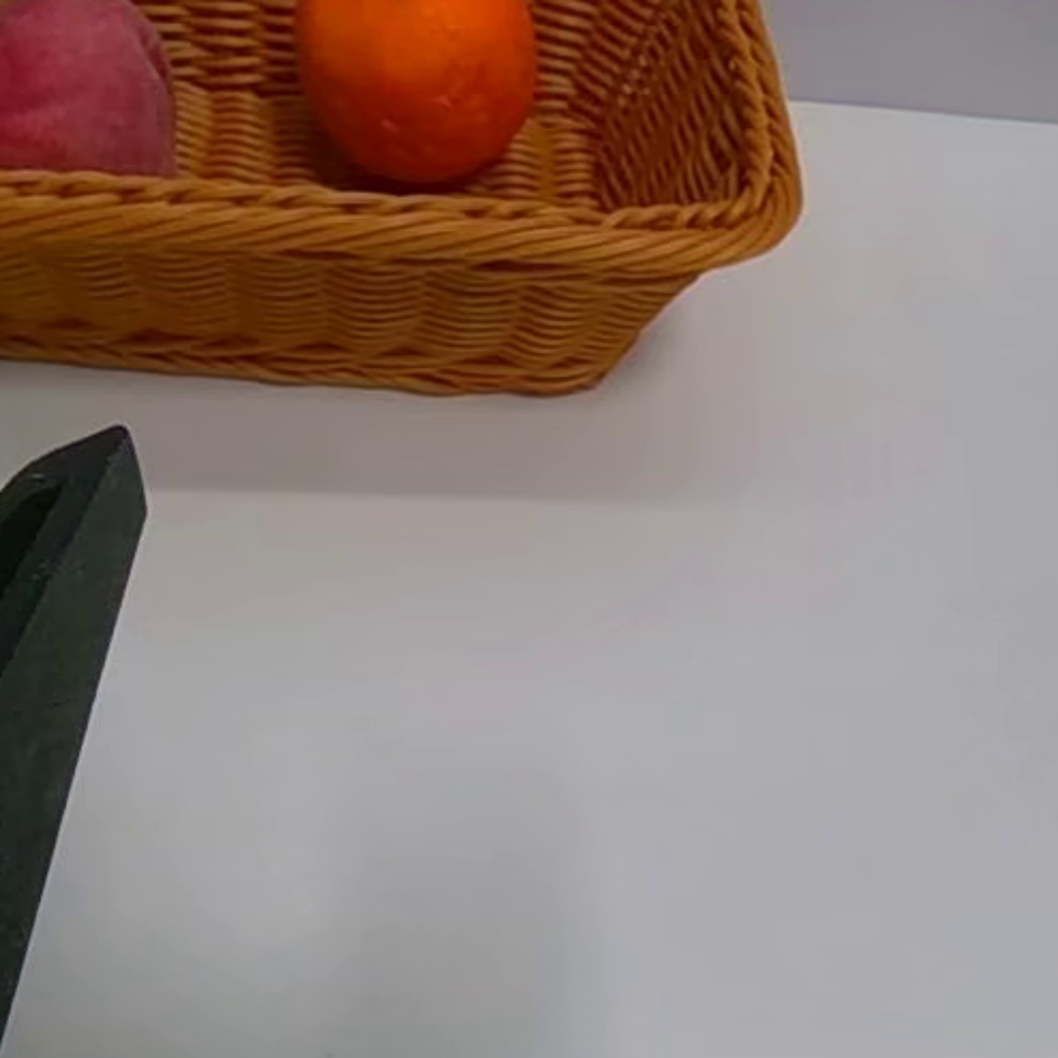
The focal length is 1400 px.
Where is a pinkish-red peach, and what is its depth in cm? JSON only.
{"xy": [50, 80], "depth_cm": 35.3}
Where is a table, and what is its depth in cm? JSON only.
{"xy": [577, 778], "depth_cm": 33.8}
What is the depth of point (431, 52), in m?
0.40
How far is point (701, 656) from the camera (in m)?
0.36
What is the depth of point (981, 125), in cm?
54.1
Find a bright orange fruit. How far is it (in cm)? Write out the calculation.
Pixel: (416, 50)
Edges: (298, 52), (538, 52)
Apparent size = 538 - 298 = 240 px
True size ≈ 7.0 cm
Distance = focal length × true size / apparent size = 1400 × 7.0 / 240 = 40.8 cm
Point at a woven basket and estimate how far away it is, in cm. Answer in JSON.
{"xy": [189, 266], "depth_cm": 34.5}
